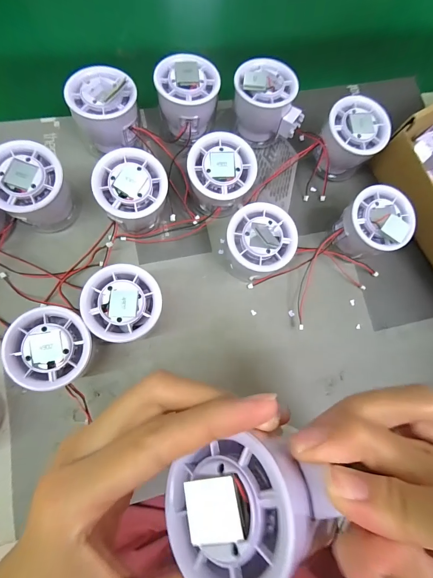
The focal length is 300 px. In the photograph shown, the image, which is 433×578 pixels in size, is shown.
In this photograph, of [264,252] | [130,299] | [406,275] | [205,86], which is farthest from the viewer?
[406,275]

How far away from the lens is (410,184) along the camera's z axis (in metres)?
0.277

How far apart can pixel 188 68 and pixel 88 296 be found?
0.213 m

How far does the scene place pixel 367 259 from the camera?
1.005 ft

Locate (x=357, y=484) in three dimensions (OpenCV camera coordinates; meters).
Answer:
(0.047, 0.065, 0.098)

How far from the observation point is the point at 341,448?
10.7 cm

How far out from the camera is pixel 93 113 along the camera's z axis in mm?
249

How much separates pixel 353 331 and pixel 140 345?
20.6cm

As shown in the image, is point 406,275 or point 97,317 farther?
point 406,275

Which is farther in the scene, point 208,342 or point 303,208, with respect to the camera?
point 303,208

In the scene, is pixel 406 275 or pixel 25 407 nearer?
pixel 25 407

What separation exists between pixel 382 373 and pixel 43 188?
34.0 centimetres

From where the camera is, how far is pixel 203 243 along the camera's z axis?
29.2 cm

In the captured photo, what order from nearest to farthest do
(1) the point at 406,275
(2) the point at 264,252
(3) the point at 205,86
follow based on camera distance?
1. (2) the point at 264,252
2. (3) the point at 205,86
3. (1) the point at 406,275

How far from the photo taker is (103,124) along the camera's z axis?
0.844ft

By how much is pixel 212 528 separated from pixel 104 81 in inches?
12.50

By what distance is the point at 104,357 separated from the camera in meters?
0.260

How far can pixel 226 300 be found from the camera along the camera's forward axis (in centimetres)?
28.5

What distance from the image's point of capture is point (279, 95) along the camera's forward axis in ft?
0.883

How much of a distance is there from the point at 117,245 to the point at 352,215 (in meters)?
0.213

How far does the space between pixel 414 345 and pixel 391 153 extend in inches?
7.37

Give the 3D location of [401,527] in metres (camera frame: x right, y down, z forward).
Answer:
(0.057, 0.073, 0.092)

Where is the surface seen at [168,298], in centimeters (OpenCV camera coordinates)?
(-4.5, 0.9, 27.9)
